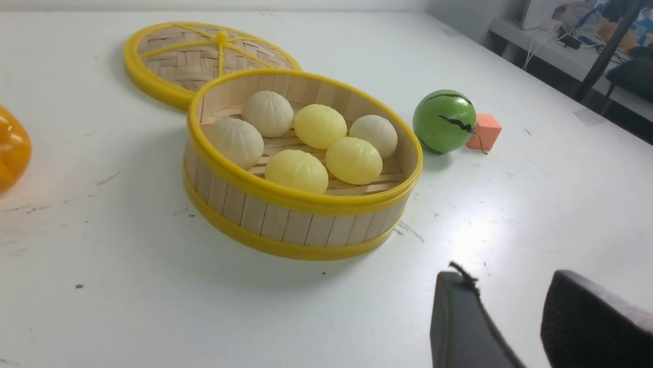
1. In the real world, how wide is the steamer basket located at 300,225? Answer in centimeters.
19.1 cm or so.
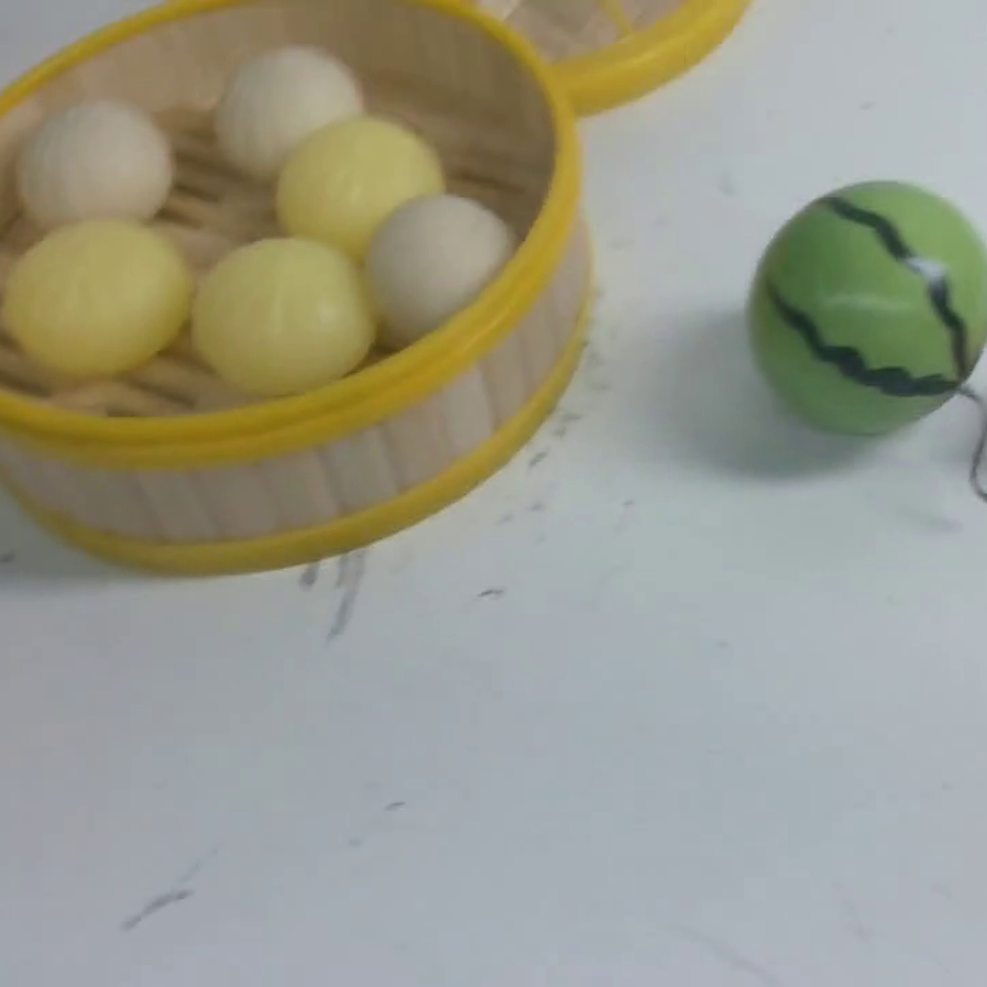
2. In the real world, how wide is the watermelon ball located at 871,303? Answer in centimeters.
7.4 cm or so.
